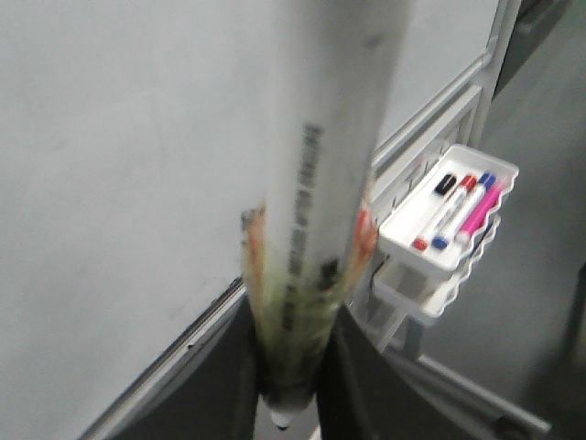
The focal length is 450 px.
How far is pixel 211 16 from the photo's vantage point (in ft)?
0.578

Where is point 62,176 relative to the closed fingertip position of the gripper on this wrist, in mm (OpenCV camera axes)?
(-77, -42, 37)

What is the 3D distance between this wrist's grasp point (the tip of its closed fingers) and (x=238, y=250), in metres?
0.147

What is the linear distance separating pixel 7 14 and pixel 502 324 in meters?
1.274

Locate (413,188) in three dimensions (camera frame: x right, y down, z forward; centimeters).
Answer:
(14.1, -1.6, 53.0)

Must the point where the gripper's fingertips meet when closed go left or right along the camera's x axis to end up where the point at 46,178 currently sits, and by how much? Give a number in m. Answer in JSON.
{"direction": "left", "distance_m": 0.080}

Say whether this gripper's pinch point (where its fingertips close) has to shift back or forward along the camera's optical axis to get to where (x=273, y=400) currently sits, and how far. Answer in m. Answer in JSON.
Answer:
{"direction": "back", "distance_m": 0.018}

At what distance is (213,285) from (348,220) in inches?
7.74

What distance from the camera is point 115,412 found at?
22.5 cm

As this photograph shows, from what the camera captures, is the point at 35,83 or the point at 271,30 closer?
the point at 35,83

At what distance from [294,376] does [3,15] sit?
0.118 metres

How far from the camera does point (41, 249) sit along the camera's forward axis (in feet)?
0.518

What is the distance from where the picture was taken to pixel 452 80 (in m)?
0.459

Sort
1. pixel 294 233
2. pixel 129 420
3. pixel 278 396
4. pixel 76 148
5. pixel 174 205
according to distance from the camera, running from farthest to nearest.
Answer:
pixel 129 420 > pixel 174 205 > pixel 76 148 > pixel 278 396 > pixel 294 233

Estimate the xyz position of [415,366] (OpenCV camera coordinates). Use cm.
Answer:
(28.4, 38.3, 106.0)

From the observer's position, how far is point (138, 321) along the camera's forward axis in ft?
0.702

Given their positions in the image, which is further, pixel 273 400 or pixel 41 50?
pixel 41 50

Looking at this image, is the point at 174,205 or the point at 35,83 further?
the point at 174,205

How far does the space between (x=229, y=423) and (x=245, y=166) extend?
17.7 centimetres

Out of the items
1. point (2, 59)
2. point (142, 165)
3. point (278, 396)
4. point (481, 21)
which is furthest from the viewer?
point (481, 21)

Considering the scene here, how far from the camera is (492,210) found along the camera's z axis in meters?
0.499

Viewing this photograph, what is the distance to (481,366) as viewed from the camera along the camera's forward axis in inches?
43.07

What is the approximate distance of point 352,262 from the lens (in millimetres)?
81

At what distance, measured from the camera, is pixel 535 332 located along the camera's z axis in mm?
1155

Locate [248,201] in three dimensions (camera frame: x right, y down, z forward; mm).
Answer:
(-25, 0, 248)

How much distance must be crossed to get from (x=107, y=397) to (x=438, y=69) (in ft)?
1.180

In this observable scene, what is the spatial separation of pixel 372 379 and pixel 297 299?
18mm
